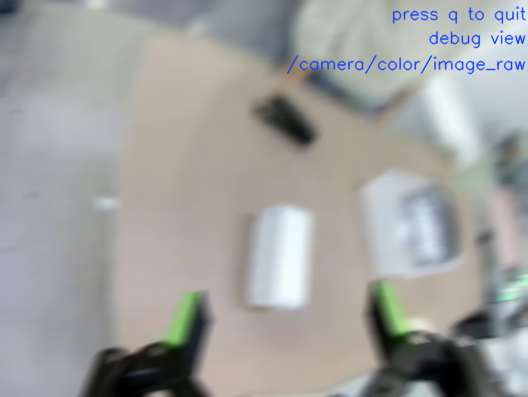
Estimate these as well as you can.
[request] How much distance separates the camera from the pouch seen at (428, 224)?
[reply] ~66.4 centimeters
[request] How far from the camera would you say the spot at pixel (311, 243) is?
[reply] ~49.1 centimeters
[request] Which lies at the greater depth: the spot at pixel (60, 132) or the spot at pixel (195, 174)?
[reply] The spot at pixel (60, 132)
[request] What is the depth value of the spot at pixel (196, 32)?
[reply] ~163.8 centimeters
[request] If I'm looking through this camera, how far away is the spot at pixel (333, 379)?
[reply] ~43.8 centimeters
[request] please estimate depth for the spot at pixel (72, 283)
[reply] ~95.1 centimeters
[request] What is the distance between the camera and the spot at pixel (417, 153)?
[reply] ~81.7 centimeters
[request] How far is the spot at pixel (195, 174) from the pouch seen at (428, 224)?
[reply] ~57.0 centimeters
